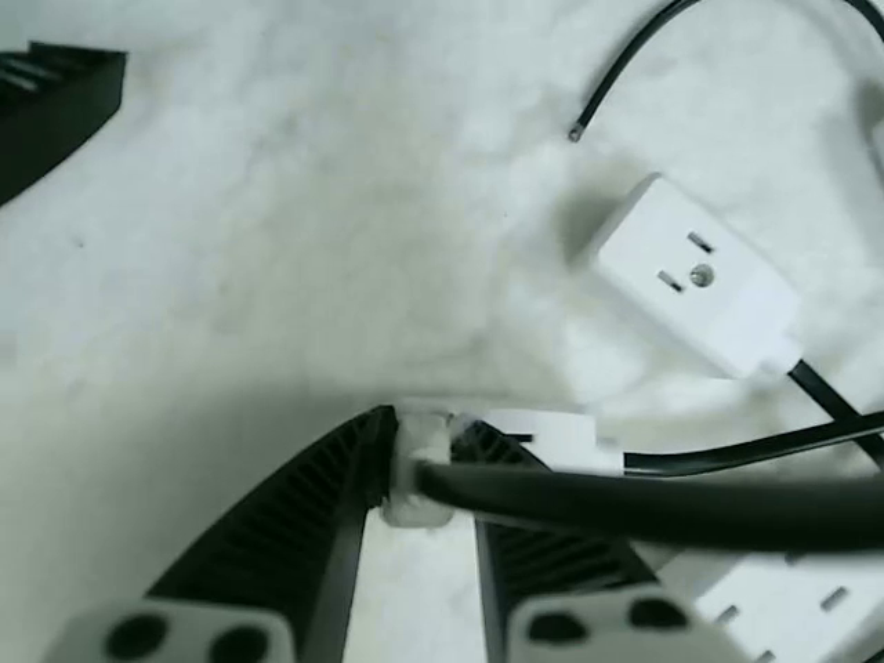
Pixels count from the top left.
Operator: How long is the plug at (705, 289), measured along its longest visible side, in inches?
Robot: 2 inches.
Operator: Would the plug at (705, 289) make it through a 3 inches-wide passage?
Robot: Yes.
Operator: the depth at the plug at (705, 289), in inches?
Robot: 6 inches.
